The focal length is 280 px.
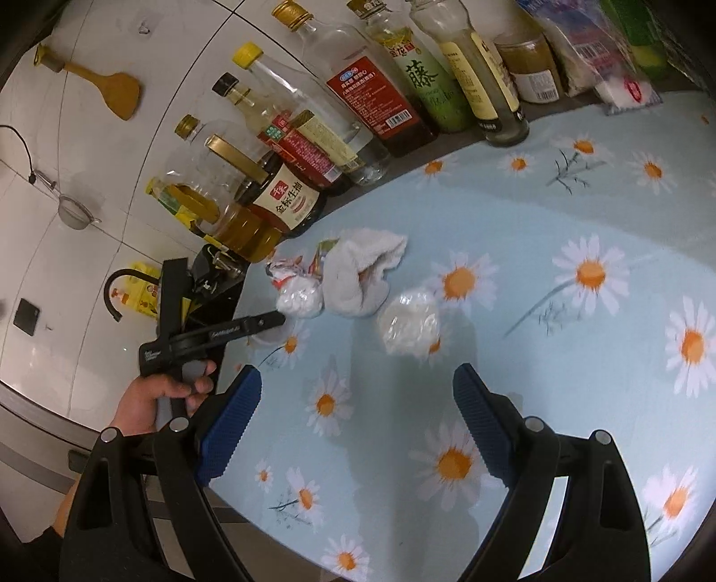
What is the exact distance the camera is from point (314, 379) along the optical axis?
0.266 meters

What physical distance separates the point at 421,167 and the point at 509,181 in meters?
0.118

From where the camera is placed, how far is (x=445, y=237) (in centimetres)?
23.2

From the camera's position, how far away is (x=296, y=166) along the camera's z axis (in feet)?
1.131

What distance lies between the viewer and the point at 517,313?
0.163m

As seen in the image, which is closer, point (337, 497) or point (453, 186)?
point (337, 497)

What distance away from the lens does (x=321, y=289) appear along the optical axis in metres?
0.282

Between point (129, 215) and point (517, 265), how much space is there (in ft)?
2.741

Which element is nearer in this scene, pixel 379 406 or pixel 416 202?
pixel 379 406

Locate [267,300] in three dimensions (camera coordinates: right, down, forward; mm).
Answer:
(-131, 4, 399)

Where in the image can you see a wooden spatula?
[102,84]

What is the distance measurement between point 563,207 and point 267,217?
373 mm

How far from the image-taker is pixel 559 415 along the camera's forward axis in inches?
4.63

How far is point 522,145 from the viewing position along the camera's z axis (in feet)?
0.676

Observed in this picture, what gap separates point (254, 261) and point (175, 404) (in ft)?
1.038

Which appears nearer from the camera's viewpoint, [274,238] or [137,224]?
[274,238]

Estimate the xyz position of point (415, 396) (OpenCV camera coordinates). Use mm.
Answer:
(45, 73, 189)

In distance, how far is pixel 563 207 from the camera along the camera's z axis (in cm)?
16.1
